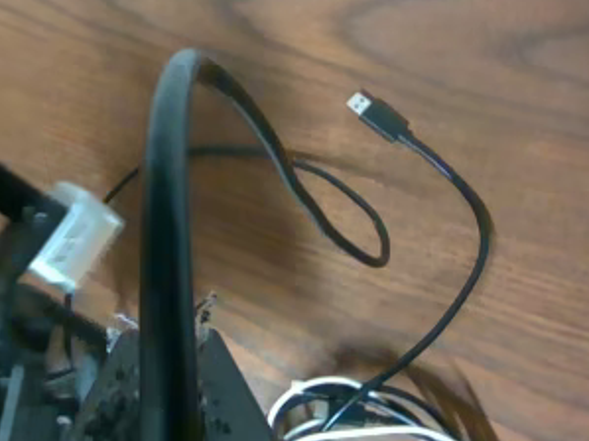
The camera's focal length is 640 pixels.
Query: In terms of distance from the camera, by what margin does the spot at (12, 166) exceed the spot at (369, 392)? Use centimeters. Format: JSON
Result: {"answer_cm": 7.6}
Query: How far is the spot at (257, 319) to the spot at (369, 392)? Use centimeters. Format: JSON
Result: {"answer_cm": 8.1}
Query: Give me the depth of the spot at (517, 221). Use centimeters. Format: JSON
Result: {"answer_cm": 41.7}
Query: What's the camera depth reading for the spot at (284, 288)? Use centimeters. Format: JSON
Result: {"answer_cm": 42.9}
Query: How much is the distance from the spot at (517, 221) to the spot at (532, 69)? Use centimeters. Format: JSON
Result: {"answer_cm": 9.8}
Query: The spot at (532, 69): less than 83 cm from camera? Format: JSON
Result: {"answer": true}
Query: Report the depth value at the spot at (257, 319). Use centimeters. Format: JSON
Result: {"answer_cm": 42.8}
